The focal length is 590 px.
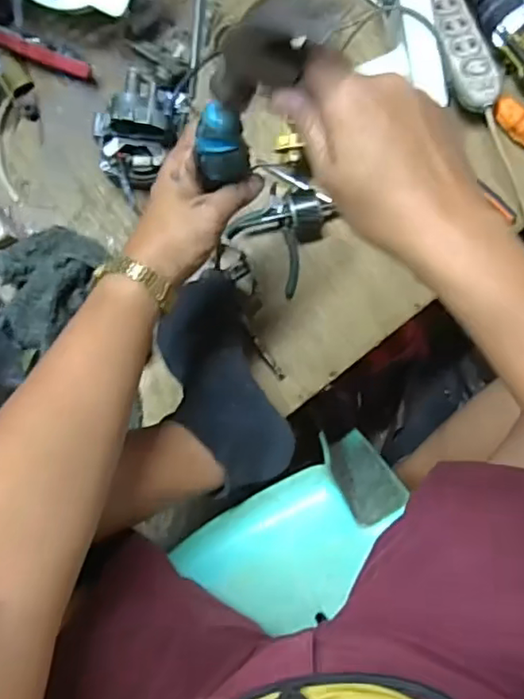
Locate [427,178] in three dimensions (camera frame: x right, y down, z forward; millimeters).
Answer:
(82, -82, 279)

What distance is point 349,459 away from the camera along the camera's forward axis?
73.7cm

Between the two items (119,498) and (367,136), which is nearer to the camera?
(367,136)

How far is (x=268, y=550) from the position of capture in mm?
534

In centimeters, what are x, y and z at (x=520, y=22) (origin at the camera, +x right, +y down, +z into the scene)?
(27.5, -34.3, 59.7)

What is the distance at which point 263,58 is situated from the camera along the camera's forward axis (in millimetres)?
296

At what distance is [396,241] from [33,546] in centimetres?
22.7

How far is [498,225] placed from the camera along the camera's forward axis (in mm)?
279

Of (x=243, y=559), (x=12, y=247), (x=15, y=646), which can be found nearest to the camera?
(x=15, y=646)

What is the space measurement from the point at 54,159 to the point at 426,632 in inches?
22.34

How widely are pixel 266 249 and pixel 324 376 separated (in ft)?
0.485

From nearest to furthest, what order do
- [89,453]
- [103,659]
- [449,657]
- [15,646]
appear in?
[15,646], [89,453], [103,659], [449,657]

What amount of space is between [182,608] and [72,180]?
440 mm

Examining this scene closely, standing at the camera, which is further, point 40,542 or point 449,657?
point 449,657

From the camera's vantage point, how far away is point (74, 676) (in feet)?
1.184

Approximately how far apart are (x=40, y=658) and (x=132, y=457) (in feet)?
0.559

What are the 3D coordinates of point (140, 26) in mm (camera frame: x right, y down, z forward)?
(-122, -338, 645)

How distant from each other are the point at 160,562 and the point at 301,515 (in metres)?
0.136

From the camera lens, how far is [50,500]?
311mm

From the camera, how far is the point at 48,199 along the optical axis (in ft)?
2.095

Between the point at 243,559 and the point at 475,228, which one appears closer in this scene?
the point at 475,228

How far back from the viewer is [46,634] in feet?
0.956

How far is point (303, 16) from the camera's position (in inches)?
10.54
